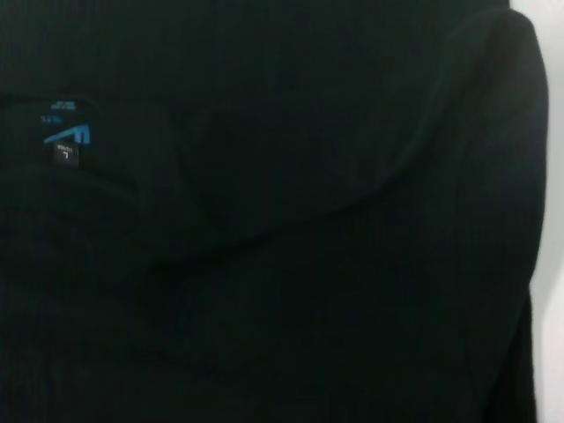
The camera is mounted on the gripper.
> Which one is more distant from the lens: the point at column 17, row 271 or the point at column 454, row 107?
The point at column 17, row 271 is farther.
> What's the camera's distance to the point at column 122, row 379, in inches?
It's roughly 10.2 in from the lens.
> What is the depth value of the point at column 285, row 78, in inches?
The depth is 11.4 in.
